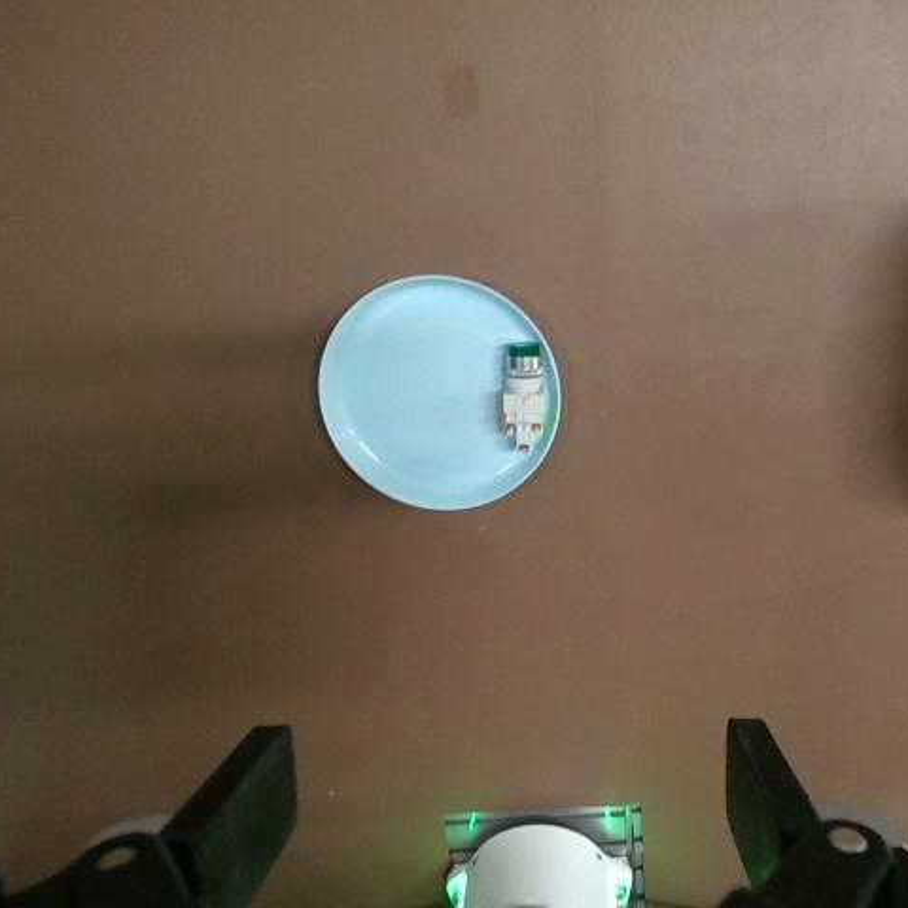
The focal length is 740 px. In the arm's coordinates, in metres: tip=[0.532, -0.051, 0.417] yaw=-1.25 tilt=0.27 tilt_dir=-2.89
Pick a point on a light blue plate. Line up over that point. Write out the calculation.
Light blue plate: pixel (413, 358)
Going straight down, the gripper lands at: (555, 346)
Offset right in the picture ≈ -0.109 m
Offset up in the picture ≈ -0.006 m
Picture right, in the arm's axes = (cos(yaw), sin(yaw)) = (cos(-1.25), sin(-1.25)) = (0.315, -0.949)
Picture up, in the arm's axes = (-sin(yaw), cos(yaw)) = (0.949, 0.315)
Move = offset right × picture right + offset up × picture up = -0.109 × (0.315, -0.949) + (-0.006) × (0.949, 0.315) = (-0.040, 0.102) m
New position = tip + move = (0.532, -0.051) + (-0.040, 0.102) = (0.492, 0.051) m
Distance to move = √((-0.040)² + 0.102²) = 0.110 m
Lined up already (within 0.02 m)? 0.110 ≥ 0.02, so no
